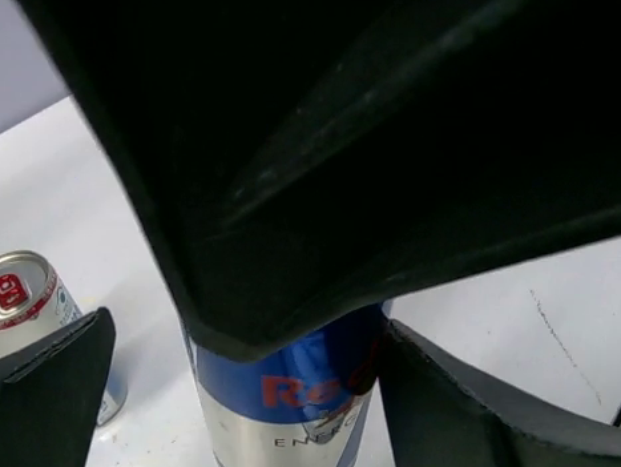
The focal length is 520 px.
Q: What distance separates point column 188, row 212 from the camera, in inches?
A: 2.6 inches
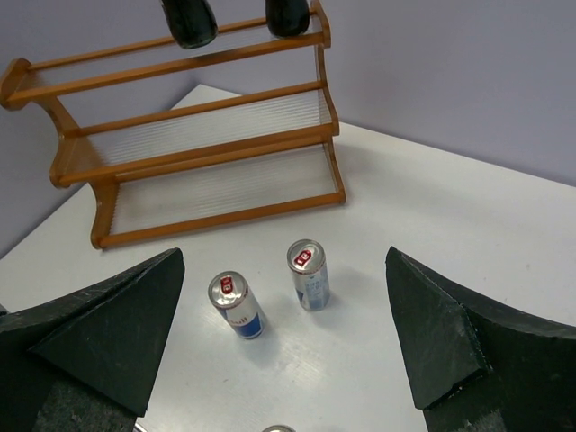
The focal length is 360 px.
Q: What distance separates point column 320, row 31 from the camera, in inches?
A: 19.9 inches
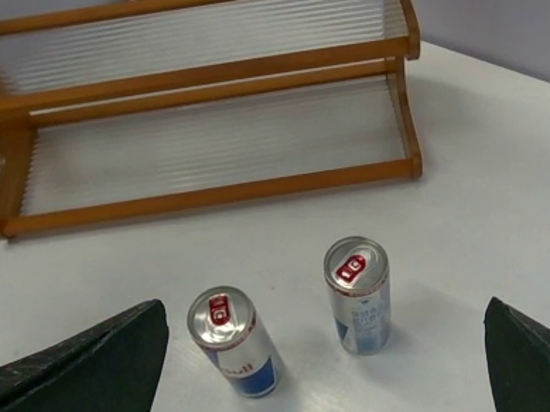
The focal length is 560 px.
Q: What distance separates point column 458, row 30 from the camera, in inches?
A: 28.7 inches
